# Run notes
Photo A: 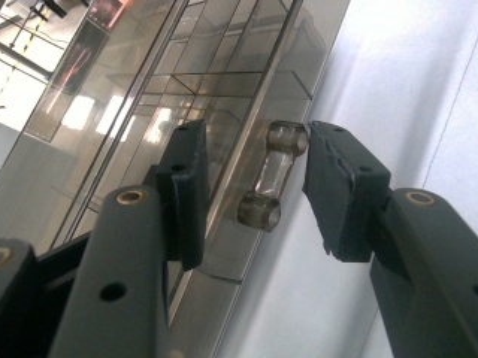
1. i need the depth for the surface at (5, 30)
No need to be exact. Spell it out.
Two hundred seventy-three centimetres.
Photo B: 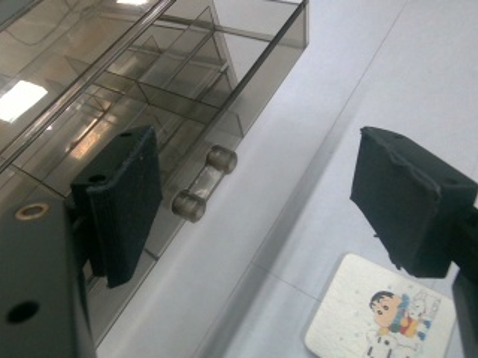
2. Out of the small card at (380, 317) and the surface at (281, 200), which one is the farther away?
The surface at (281, 200).
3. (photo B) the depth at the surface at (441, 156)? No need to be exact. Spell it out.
Twenty-one centimetres.
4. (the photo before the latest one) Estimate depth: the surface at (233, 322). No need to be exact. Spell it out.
Eighteen centimetres.
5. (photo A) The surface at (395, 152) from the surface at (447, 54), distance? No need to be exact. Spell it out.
Six centimetres.
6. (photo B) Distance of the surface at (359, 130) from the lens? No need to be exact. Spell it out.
Twenty-three centimetres.
